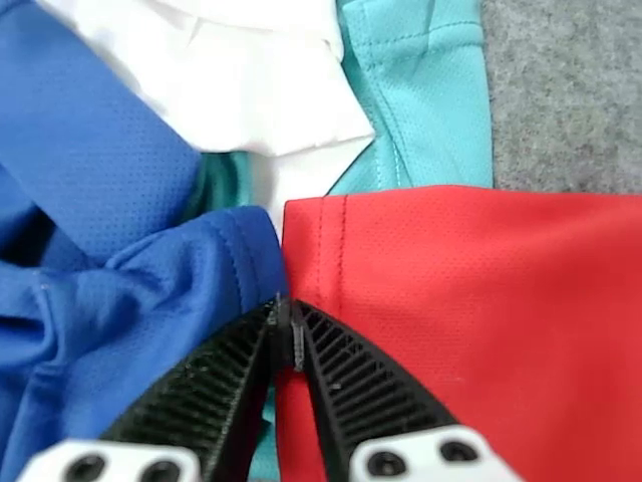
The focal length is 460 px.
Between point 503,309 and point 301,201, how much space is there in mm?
66

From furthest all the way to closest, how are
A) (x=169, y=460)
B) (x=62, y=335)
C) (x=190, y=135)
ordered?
(x=190, y=135)
(x=62, y=335)
(x=169, y=460)

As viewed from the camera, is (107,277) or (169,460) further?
(107,277)

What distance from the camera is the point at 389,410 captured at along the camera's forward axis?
84 millimetres

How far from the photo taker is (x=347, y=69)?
148 mm

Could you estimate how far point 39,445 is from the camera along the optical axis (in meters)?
0.099

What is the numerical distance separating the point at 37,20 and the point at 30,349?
0.083 metres

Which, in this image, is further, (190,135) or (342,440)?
(190,135)

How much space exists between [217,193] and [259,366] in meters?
0.051

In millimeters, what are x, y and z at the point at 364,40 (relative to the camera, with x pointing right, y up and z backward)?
(17, 61, -143)

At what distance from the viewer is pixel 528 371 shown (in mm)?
133

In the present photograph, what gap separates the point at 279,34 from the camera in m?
0.137

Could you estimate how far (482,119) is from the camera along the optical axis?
150mm

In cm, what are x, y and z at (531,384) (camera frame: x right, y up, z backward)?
(6.4, -4.3, -13.3)

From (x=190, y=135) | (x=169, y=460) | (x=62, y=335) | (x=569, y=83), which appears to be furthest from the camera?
(x=569, y=83)

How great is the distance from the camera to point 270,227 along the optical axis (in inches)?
5.08

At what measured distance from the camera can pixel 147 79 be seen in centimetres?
12.4

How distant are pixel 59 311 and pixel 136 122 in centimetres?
4.9

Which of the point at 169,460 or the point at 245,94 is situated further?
the point at 245,94

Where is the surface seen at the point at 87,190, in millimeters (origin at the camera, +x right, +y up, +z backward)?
(-53, 11, -109)

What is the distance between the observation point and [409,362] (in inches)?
5.12

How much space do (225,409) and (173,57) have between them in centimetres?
9.4

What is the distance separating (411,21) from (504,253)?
0.253ft
